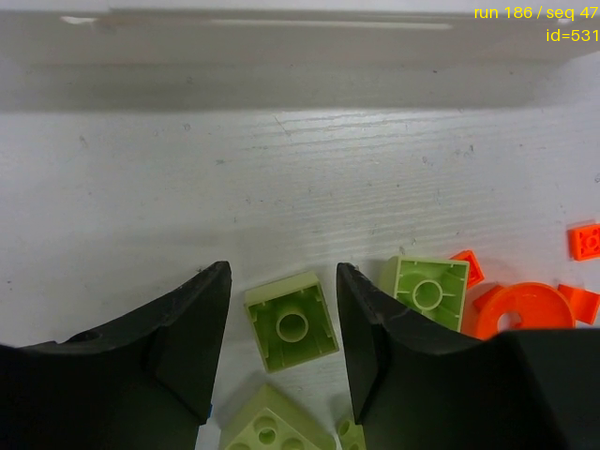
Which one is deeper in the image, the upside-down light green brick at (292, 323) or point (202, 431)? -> The upside-down light green brick at (292, 323).
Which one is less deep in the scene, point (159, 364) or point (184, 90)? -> Point (159, 364).
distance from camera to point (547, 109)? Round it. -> 17 cm.
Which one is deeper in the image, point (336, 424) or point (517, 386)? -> Point (336, 424).
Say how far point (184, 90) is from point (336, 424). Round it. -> 17 cm.
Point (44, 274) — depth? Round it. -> 16 cm.
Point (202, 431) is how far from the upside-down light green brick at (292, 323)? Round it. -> 6 cm.
